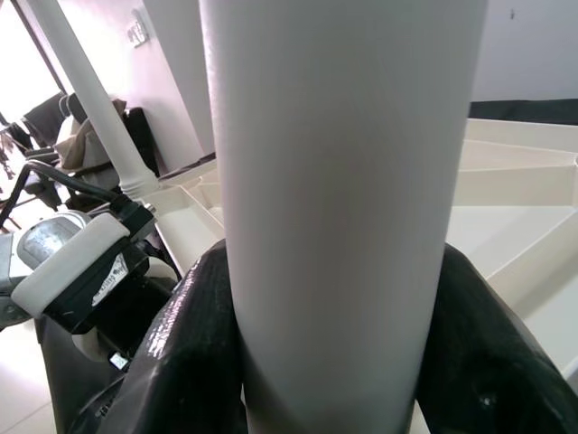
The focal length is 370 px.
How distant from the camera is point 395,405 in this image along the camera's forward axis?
6.2 centimetres

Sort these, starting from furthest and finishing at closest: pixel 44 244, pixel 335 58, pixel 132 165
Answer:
pixel 132 165
pixel 44 244
pixel 335 58

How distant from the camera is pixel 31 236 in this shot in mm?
229

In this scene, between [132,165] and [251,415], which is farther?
[132,165]

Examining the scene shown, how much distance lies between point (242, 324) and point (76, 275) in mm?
116

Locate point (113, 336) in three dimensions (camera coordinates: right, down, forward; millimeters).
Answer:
(-86, 62, 181)

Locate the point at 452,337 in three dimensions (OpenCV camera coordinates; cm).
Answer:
(2.7, 2.0, 5.9)

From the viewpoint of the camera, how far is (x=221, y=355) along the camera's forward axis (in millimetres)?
57

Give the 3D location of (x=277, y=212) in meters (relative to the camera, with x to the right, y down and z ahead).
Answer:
(-0.001, 0.000, 0.054)

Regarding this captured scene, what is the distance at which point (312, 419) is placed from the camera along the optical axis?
61 mm

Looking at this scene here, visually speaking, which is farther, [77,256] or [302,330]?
[77,256]

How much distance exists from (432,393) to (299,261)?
1.34 inches

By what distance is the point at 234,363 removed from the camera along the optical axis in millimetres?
60

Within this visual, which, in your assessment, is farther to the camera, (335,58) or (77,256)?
(77,256)

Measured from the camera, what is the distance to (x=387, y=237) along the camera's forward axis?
53mm

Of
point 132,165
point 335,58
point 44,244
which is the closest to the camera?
point 335,58

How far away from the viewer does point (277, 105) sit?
0.173 feet

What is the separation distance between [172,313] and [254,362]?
1.6 centimetres

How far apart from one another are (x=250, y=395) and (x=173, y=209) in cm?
48.3

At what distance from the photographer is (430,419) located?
6.3 centimetres

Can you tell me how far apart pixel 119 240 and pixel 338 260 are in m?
0.13

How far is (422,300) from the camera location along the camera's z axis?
2.28 inches
